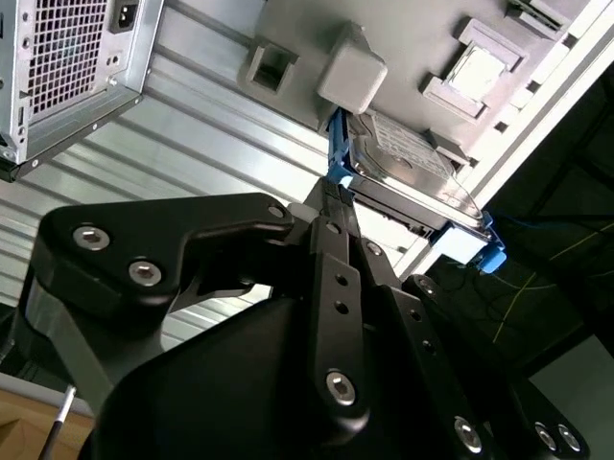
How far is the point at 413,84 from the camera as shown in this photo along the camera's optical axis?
32.1cm

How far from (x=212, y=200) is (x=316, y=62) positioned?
255 mm

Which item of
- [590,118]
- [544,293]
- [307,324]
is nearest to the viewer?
[307,324]

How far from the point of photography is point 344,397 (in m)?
0.06

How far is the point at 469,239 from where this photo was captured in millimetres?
224

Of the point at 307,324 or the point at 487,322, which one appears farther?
the point at 487,322

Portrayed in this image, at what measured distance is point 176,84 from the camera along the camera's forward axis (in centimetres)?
34.0

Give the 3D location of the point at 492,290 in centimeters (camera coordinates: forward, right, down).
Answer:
(147.9, 73.2, 24.6)

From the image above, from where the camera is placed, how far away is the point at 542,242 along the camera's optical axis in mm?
1344

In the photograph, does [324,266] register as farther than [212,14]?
No

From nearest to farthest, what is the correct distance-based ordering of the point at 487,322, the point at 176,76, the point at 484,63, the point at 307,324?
the point at 307,324, the point at 484,63, the point at 176,76, the point at 487,322

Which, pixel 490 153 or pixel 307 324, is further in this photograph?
pixel 490 153

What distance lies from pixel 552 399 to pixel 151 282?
2029 millimetres

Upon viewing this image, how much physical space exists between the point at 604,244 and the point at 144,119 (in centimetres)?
156.5

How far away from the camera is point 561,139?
114.3 cm

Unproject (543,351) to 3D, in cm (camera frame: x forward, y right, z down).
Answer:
(165.1, 104.4, 54.2)

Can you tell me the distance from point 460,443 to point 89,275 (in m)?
0.07

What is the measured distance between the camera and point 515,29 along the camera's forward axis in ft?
0.95

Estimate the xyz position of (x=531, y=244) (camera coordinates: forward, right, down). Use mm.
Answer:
(1350, 811, 60)

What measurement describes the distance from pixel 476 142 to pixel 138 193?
0.34 meters

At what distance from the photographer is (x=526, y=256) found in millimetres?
1377

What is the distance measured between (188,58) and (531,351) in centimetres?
185.8

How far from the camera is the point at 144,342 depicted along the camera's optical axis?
2.82 inches
